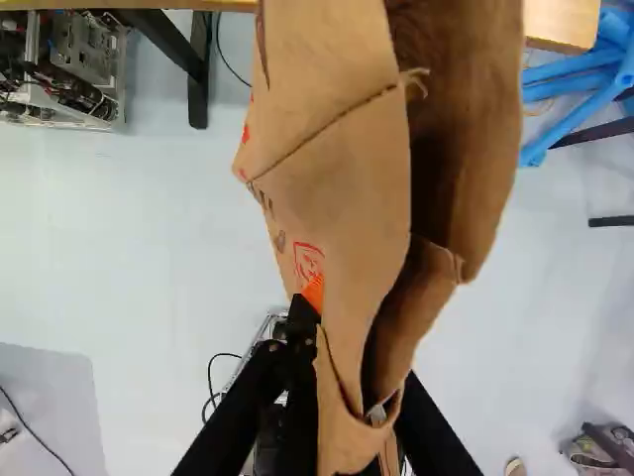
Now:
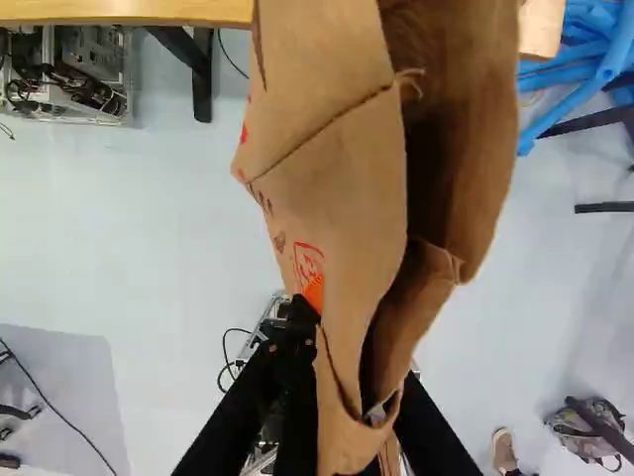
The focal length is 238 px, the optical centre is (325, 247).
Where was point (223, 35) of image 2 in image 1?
[221, 40]
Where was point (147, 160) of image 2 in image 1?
[138, 167]
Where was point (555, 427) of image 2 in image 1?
[572, 458]
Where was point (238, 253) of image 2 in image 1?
[232, 266]
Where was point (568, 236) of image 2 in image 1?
[583, 251]
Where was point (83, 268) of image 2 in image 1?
[66, 281]
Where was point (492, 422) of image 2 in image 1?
[506, 452]
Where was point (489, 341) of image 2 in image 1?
[502, 364]
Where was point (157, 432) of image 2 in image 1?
[140, 461]
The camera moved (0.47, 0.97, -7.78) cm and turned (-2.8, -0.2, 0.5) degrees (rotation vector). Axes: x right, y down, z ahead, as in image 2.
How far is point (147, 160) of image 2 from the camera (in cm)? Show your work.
Same point in image 1: (138, 167)
Lens distortion: small
Corrected for the turn = (138, 167) rotated by (2.8, 0.2, -0.5) degrees = (135, 156)
Shift in x = 135 − 147 = -12 px
Pixels from centre = 135 − 325 = -190 px
Depth = (focal length × move right − pixels from centre × move ahead) / shift = (238 × 0.47 − (-190) × (-7.78)) / (-12) = (111.86 − 1478.2) / (-12) = -1366.34 / (-12) = 113.9 cm
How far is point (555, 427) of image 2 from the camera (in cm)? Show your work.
Same point in image 1: (572, 458)
Lens distortion: too large to triangulate
Depth ≈ 131.3 cm
